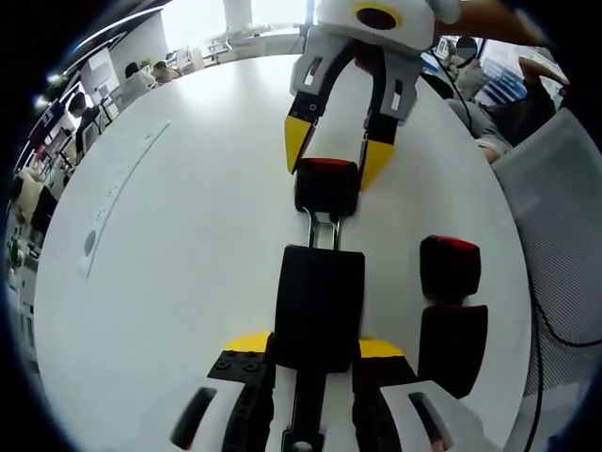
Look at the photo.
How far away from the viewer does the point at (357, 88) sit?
279 mm.
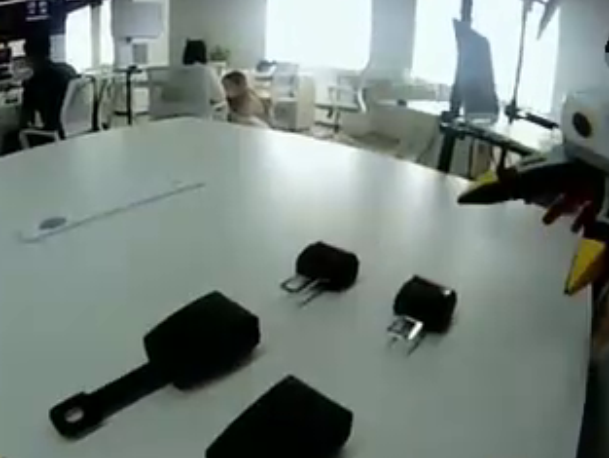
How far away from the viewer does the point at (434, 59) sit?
3822 mm.
